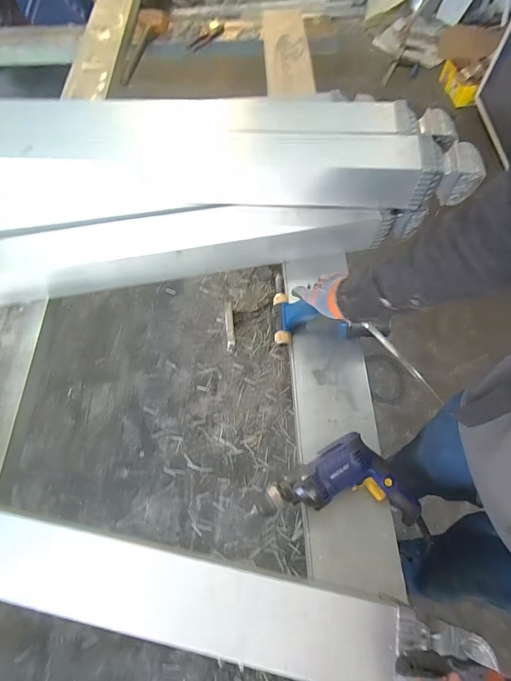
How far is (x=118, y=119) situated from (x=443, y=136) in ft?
2.215

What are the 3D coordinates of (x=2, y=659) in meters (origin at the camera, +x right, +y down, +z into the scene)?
(-0.725, 0.914, 1.046)

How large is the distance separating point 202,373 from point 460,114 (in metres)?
2.018

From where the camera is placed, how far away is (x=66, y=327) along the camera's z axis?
1.470 meters

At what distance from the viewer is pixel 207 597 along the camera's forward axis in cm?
50.3

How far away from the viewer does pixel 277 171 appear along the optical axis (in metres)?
0.791

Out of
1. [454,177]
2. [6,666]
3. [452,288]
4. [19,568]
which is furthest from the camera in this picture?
[6,666]

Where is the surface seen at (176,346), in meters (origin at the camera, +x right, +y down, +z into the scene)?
(-0.317, 0.026, 1.486)

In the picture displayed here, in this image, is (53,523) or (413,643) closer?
(413,643)

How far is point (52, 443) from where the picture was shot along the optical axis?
1.359 meters

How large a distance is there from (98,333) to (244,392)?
65.0 centimetres

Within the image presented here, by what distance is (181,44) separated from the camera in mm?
1381

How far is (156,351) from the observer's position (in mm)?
1478

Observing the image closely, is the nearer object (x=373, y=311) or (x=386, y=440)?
(x=373, y=311)

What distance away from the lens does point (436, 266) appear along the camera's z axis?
1.529 feet

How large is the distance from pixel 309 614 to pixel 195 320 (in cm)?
119.0

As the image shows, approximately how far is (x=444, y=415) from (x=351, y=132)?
58.5 cm

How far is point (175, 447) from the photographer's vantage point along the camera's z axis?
1308 millimetres

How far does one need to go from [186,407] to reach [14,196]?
0.825 meters

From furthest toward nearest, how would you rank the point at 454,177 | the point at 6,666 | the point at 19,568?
the point at 6,666
the point at 454,177
the point at 19,568

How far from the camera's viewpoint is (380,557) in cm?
60.6

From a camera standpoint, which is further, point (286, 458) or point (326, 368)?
point (286, 458)

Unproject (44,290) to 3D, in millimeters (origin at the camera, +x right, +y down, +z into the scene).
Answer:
(-471, -110, 829)
